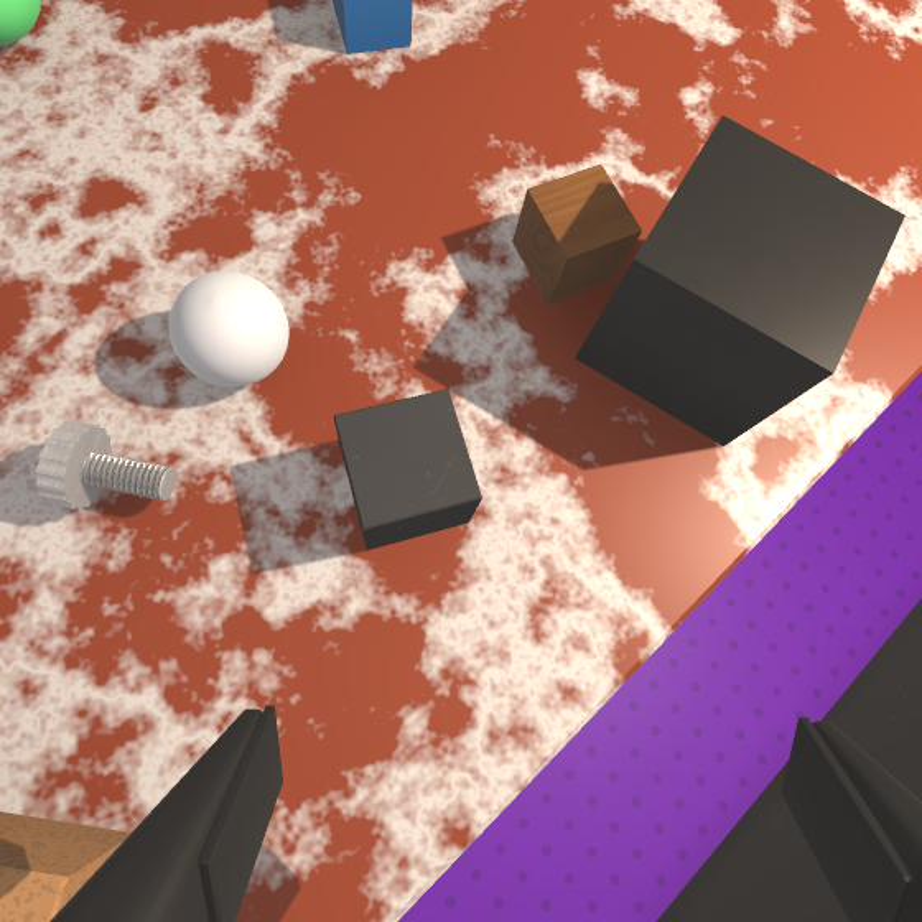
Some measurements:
Prompt: Could you estimate how far the surface at column 163, row 779 is from the fingertips of the gripper (cm)?
Response: 12.0 centimetres

Prompt: So if I just push forward from here, do I pass within 3.5 centimetres of the block seen at column 743, row 287?
Response: Nope

Prompt: Up or down, and how much, to bring the fingers in line with the bolt in the wrist camera picture (cm)?
Response: Up by 1.4 centimetres

Prompt: Compute the lateral displacement of the cube seen at column 575, row 232 from the center of the fingertips. [cm]
Response: Right by 2.1 centimetres

